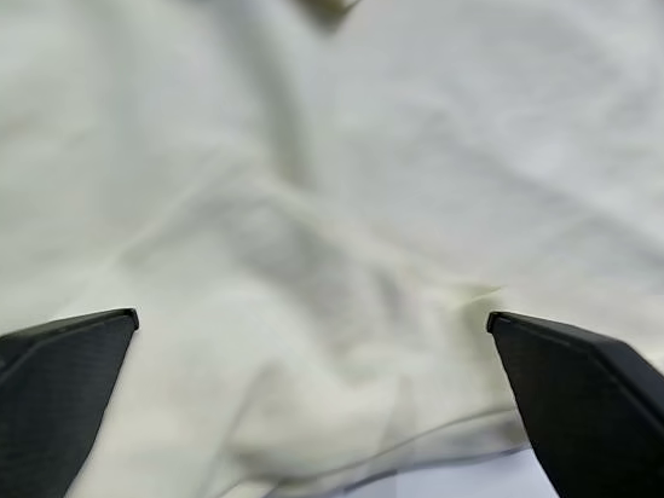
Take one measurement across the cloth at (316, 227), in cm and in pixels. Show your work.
True size ≈ 16.4 cm
Opposite edges: (316, 18), (316, 492)
Apparent size = 492 − 18 = 474 px
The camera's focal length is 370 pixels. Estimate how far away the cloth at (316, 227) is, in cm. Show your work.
Distance from the camera = focal length × true size ÷ apparent size = 370 × 16.4 ÷ 474 = 12.8 cm
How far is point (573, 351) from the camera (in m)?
0.068
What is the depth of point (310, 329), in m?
0.119
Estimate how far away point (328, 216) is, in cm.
12.5
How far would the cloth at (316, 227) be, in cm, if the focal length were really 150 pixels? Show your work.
Distance from the camera = focal length × true size ÷ apparent size = 150 × 16.4 ÷ 474 = 5.2 cm
